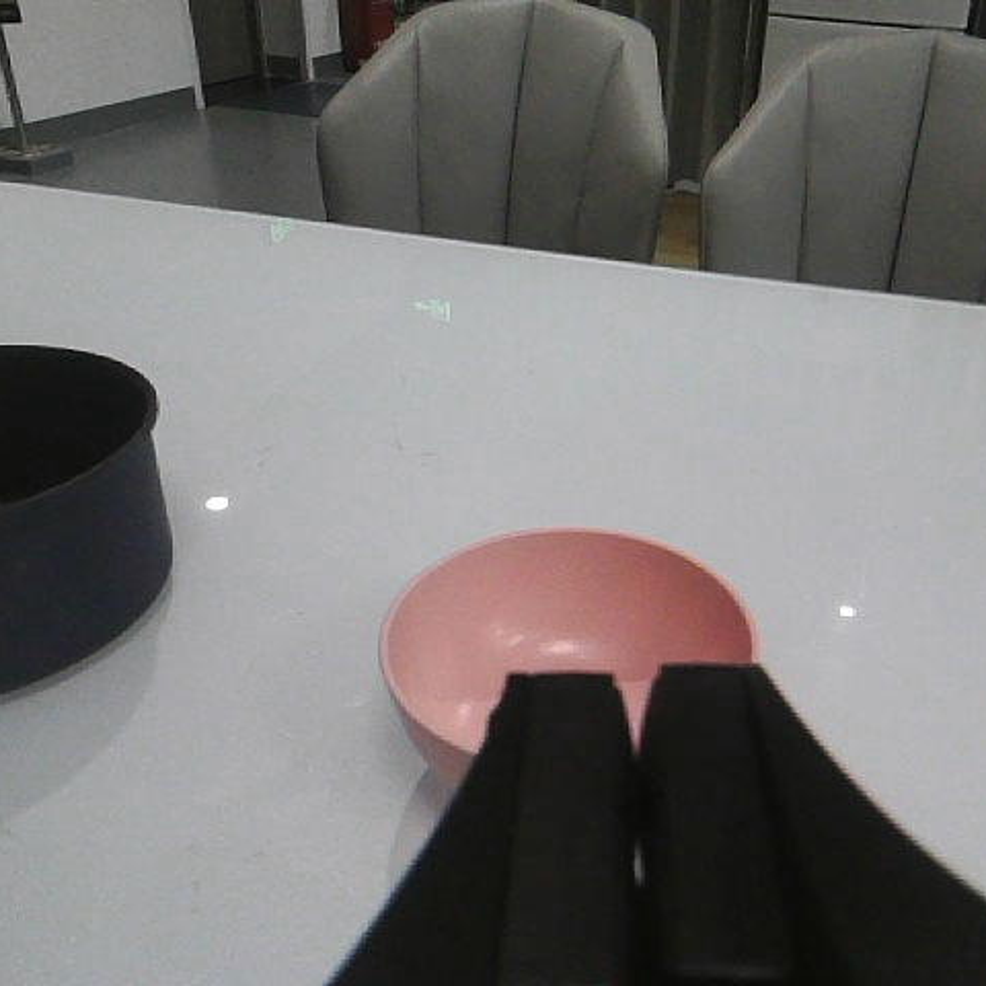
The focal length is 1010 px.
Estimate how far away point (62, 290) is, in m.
0.790
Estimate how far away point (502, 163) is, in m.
1.425
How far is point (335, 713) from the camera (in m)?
0.401
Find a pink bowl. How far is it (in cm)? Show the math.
Location: (533, 600)
Endpoints: (390, 683), (731, 592)
Apparent size = √((731 − 390)² + (683 − 592)²) = 353 px
True size ≈ 13.0 cm
Depth = focal length × true size ÷ apparent size = 1010 × 13.0 ÷ 353 = 37.2 cm
